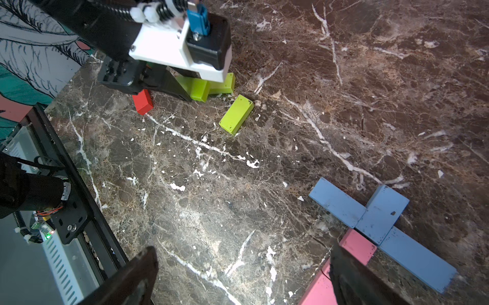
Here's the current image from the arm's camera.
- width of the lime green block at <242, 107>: 3.2 centimeters.
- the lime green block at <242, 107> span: 6.1 centimeters.
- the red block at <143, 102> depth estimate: 35.2 centimeters.
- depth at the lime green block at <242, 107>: 28.5 centimeters.
